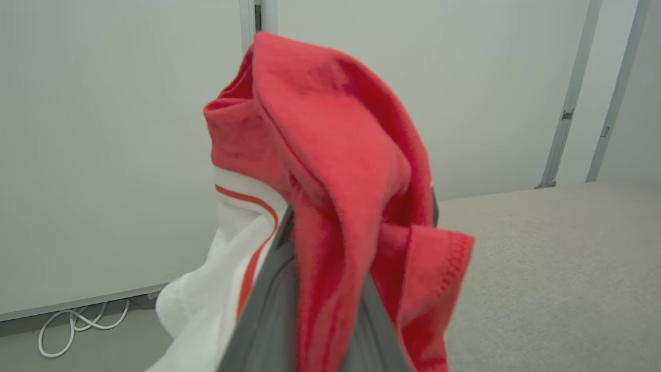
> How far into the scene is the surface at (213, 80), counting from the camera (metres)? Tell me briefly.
The camera sees the surface at (213, 80) at a depth of 0.66 m.
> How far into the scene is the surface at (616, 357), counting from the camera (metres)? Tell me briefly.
The camera sees the surface at (616, 357) at a depth of 0.28 m.
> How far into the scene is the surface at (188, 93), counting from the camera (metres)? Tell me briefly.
The camera sees the surface at (188, 93) at a depth of 0.65 m.
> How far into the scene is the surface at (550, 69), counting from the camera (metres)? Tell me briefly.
The camera sees the surface at (550, 69) at a depth of 1.05 m.
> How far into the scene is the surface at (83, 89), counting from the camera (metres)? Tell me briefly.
The camera sees the surface at (83, 89) at a depth of 0.57 m.
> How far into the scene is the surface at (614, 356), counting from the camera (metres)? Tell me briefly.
The camera sees the surface at (614, 356) at a depth of 0.28 m.
